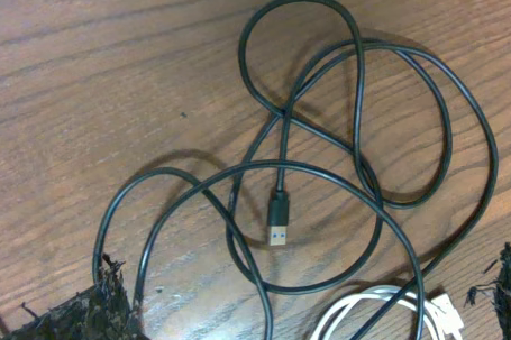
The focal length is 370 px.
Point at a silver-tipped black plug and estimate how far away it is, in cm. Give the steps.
Location: (279, 217)
Endpoints: (278, 190), (278, 245)
Apparent size = 245 - 190 = 55 px
Physical size ≈ 3.7 cm
Depth = focal length · physical size / apparent size = 370 · 3.7 / 55 = 24.9 cm
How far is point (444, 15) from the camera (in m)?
0.272
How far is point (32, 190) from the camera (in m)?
0.234
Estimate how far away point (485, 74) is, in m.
0.271
